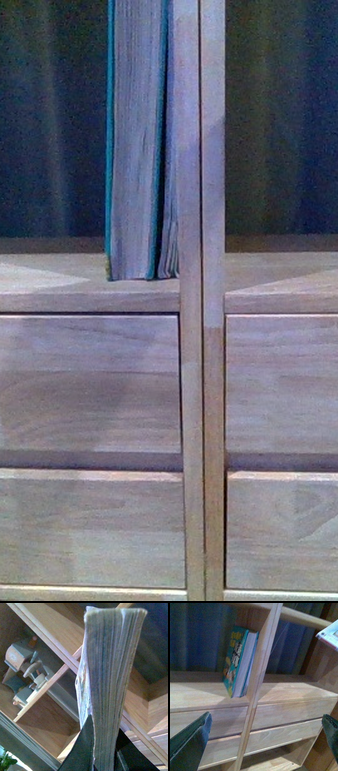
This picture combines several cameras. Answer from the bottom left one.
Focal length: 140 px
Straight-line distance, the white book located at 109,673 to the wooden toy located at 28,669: 60.0 centimeters.
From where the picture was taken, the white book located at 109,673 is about 6.1 centimeters away.
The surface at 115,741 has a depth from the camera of 7.0 centimeters.
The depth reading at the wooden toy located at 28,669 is 60.3 centimeters.
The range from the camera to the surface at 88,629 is 5.6 centimeters.
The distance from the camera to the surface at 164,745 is 43.4 centimeters.
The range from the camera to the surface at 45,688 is 52.0 centimeters.
